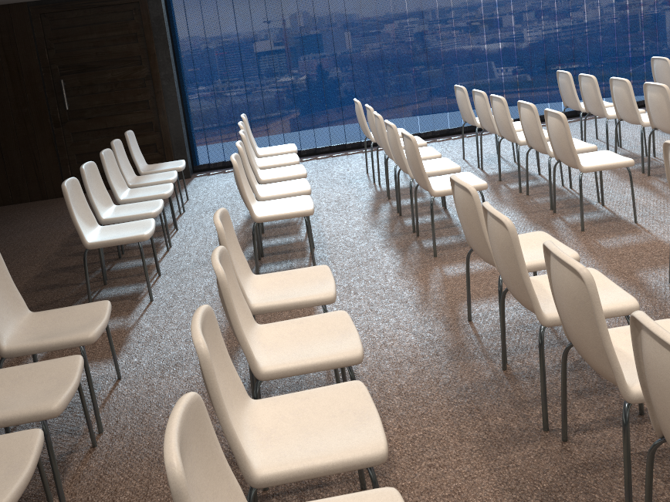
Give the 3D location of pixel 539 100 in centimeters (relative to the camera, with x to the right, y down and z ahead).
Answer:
(283, -206, 916)

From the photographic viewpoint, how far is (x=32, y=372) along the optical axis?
2.99 metres

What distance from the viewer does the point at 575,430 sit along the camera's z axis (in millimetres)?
2929

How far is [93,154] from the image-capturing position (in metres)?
8.53

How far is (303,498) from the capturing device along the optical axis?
9.07 feet

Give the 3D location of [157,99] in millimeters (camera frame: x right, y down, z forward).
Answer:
(-2250, -1893, 8349)

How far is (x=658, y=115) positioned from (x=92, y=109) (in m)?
6.44

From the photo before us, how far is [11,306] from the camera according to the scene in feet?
11.5

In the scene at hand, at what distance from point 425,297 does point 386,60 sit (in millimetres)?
5215

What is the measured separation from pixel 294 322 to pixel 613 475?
137 centimetres

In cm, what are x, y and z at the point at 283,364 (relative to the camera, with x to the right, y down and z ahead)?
(-20, 43, 275)

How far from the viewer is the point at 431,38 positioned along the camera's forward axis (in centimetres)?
871

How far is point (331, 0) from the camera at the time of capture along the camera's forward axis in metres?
8.41

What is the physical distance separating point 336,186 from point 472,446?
4.70 m

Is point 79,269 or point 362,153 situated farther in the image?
point 362,153

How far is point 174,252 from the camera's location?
585cm

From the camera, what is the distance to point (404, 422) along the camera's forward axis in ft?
10.3

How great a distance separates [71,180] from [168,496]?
274cm

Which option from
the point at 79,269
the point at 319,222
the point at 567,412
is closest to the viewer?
the point at 567,412

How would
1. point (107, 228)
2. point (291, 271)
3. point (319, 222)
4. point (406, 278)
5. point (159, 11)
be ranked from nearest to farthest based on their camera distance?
point (291, 271) → point (406, 278) → point (107, 228) → point (319, 222) → point (159, 11)

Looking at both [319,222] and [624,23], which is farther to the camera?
[624,23]

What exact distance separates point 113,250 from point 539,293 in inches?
166

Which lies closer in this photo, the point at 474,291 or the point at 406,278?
the point at 474,291
